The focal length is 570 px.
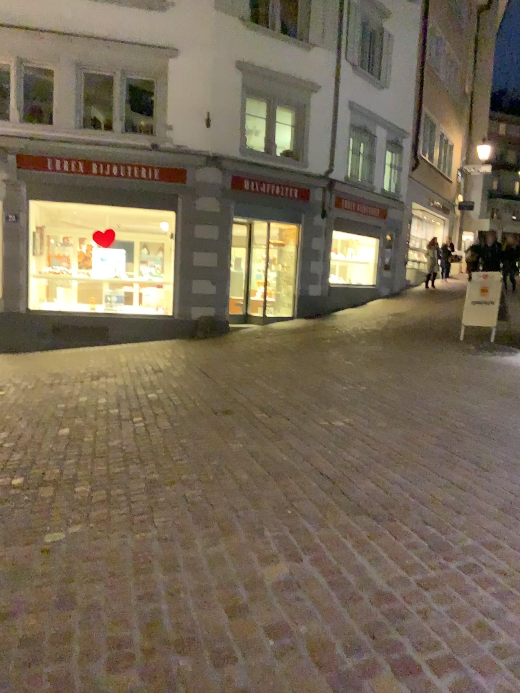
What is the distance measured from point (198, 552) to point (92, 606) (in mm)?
536

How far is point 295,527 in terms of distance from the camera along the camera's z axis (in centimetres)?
281

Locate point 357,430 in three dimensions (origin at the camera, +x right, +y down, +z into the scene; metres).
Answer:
(0.77, 0.71, 4.48)

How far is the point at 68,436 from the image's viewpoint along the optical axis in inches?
191

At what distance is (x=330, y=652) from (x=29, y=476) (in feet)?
8.75

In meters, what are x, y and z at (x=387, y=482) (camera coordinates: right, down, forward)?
(0.75, 0.84, 3.35)

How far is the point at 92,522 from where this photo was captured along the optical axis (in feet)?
9.94

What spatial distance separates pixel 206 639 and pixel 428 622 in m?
0.78

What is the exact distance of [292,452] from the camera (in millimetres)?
4031

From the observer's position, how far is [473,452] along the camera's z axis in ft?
12.5

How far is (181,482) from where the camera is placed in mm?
3566

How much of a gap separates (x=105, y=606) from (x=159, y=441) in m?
2.31

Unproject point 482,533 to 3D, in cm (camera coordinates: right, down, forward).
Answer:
(103, 90, 264)

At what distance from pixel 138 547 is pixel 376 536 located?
3.67 ft

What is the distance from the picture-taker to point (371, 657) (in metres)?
1.85

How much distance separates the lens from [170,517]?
303 cm

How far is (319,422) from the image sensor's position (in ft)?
15.7
